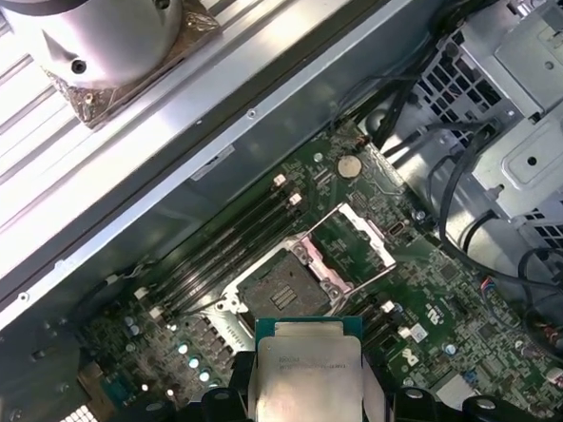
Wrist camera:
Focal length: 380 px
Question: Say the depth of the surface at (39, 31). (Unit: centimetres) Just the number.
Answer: 29.6

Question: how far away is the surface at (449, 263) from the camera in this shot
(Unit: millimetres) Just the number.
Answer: 316

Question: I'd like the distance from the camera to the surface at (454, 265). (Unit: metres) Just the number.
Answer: 0.316

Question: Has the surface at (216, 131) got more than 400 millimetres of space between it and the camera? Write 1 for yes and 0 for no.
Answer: 0

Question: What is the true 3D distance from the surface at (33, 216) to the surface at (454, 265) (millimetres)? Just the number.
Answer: 386

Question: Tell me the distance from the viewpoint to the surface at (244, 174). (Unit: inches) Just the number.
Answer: 11.6

